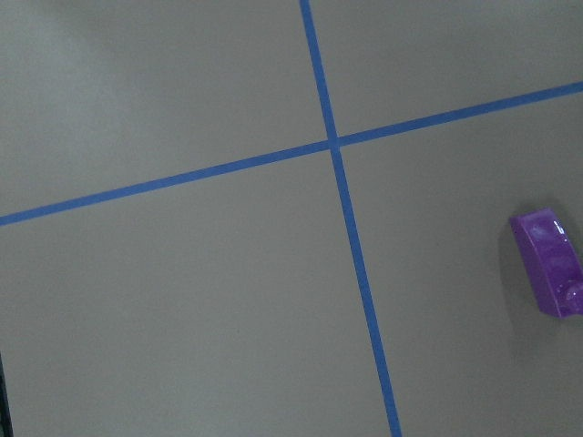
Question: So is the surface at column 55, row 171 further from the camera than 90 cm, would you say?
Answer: no

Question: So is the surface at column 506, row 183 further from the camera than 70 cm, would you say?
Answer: no

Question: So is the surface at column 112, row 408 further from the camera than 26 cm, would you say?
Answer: yes

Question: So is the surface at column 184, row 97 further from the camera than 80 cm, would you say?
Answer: no

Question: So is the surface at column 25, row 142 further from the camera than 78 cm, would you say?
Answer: no

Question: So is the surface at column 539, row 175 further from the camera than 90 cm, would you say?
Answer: no

